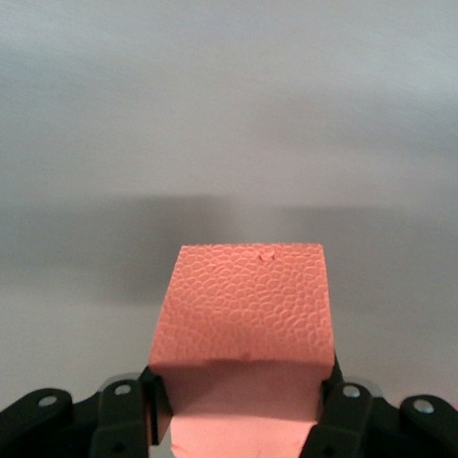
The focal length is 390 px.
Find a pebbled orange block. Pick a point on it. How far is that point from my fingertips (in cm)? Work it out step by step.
Where the fingertips would meet: pixel (248, 367), depth ≈ 16.4 cm
Pebbled orange block: pixel (244, 354), depth ≈ 11.8 cm
Ahead = object depth - fingertip depth = 11.8 - 16.4 = -4.6 cm
Right of the fingertips ≈ 0.2 cm
Down from the fingertips ≈ -2.2 cm
Total distance = sqrt(ahead^2 + right^2 + down^2) = sqrt((-4.6)^2 + 0.2^2 + (-2.2)^2) = 5.1 cm
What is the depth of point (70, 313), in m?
0.273
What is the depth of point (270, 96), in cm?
23.6
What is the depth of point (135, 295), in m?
0.273
